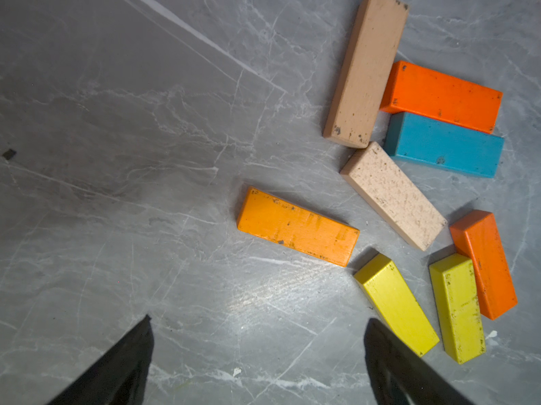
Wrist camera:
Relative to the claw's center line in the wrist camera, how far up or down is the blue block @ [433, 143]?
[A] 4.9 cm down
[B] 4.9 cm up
B
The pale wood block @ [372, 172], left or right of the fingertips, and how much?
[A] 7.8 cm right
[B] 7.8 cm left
A
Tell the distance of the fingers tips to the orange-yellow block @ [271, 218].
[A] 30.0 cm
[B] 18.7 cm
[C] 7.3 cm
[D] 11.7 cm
C
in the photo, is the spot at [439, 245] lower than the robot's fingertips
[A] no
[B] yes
A
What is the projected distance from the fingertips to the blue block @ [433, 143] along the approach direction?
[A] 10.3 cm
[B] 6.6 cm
A
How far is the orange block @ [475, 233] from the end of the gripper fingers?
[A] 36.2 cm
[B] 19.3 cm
B
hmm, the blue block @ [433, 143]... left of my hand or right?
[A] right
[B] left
A
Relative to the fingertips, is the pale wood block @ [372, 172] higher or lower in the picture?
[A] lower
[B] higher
B
